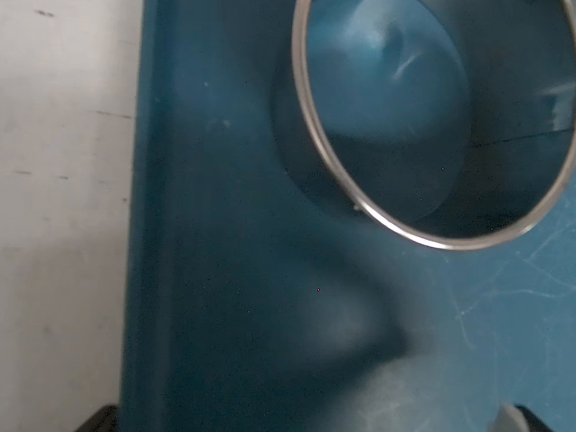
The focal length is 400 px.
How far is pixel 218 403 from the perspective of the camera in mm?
105

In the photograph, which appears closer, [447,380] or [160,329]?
[160,329]

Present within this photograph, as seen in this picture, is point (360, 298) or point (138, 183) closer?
point (138, 183)

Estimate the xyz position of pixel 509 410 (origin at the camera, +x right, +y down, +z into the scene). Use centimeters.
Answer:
(5.9, 4.8, 10.4)

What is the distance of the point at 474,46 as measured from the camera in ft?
0.357

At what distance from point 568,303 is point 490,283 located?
0.036 metres

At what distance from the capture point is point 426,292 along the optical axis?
0.398ft

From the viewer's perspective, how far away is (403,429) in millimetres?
121

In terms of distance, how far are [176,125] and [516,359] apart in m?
0.129

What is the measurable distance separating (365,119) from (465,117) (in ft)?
0.109

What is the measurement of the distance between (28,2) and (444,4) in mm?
104

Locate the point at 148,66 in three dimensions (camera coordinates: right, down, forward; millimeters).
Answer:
(-31, -32, 92)

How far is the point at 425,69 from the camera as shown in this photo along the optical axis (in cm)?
11.6

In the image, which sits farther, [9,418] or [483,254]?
[483,254]

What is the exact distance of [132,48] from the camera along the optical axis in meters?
0.099

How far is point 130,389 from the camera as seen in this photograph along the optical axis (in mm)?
94

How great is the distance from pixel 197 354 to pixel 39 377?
35 millimetres

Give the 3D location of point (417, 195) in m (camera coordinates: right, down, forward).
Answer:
(0.040, -0.006, 0.118)

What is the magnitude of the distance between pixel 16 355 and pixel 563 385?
169 mm

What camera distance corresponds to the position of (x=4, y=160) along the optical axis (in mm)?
94

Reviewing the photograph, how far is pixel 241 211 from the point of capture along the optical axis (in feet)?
0.343
